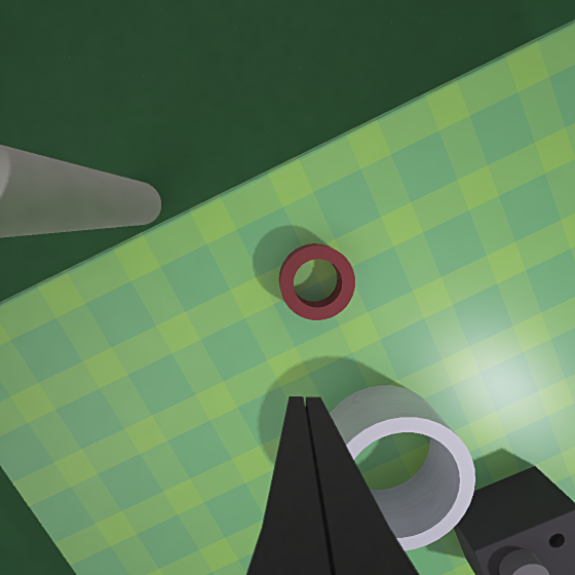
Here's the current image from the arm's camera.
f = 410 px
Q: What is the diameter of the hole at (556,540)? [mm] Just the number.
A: 11
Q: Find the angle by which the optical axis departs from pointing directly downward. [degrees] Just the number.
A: 11
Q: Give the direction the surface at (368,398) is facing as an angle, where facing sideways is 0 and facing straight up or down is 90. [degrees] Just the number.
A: 0
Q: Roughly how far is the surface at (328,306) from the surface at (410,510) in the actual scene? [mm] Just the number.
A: 160
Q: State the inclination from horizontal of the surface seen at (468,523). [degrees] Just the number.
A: 90
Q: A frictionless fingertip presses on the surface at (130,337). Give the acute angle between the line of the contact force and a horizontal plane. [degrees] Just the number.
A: 90
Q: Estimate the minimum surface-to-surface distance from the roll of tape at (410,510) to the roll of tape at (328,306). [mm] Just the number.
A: 66
